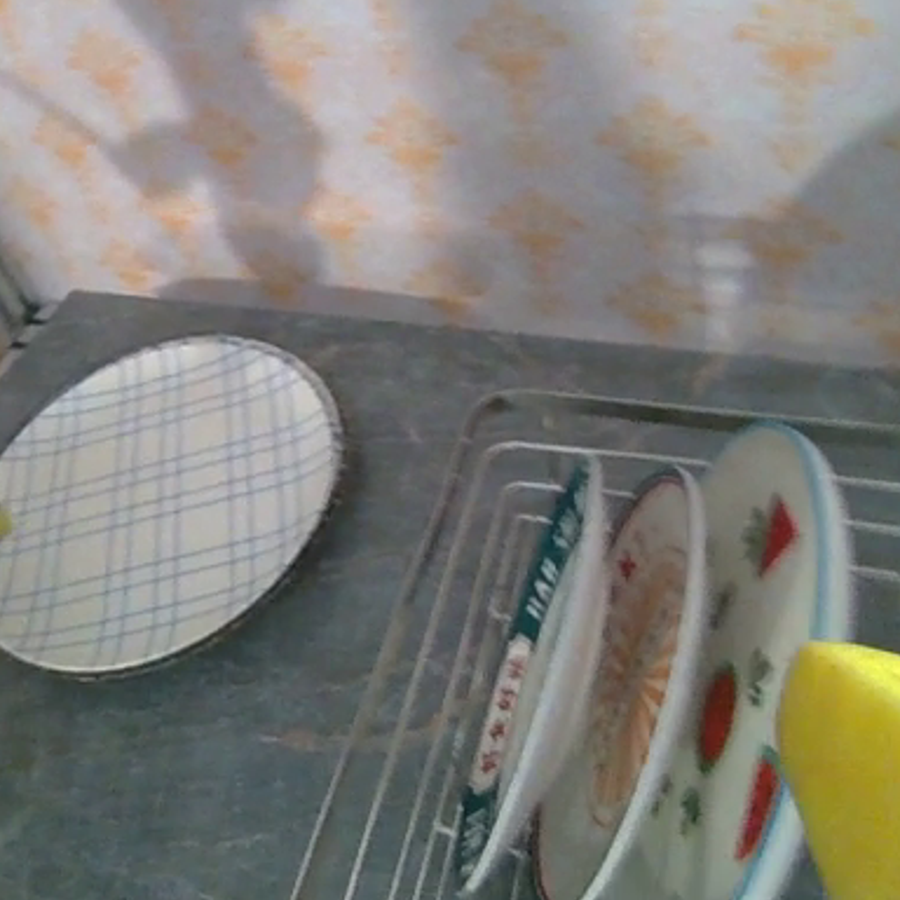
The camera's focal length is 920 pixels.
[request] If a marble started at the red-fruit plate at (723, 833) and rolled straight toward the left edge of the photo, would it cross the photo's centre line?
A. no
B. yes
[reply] B
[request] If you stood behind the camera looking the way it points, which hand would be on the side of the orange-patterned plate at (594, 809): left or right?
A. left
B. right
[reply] B
